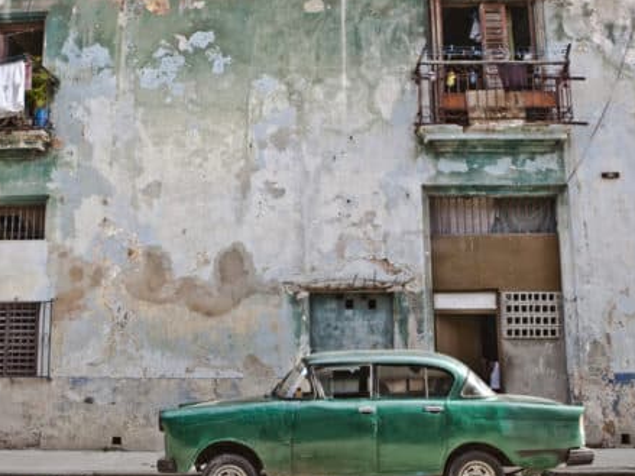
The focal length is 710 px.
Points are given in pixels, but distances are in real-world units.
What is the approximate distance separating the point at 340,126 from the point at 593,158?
3996 mm

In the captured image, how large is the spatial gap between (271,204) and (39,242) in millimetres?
3768

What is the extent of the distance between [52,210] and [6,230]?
997mm

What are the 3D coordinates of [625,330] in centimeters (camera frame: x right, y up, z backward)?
(466, -141, -1103)

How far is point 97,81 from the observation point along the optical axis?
11.5 m

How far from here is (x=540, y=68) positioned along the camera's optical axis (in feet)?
38.2

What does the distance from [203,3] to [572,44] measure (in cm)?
601

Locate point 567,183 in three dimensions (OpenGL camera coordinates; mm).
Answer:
(3903, 858, -11358)

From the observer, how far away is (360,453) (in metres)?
6.88

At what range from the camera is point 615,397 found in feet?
35.6

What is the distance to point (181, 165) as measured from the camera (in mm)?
11243

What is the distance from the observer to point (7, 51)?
1188 centimetres

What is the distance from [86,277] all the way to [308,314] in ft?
11.7

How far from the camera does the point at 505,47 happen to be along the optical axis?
11.7 meters

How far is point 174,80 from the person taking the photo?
37.6 ft

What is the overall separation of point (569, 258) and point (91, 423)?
7813 mm

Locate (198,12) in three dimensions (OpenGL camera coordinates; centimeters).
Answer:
(-196, 373, -1164)

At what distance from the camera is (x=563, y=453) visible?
7.04 metres
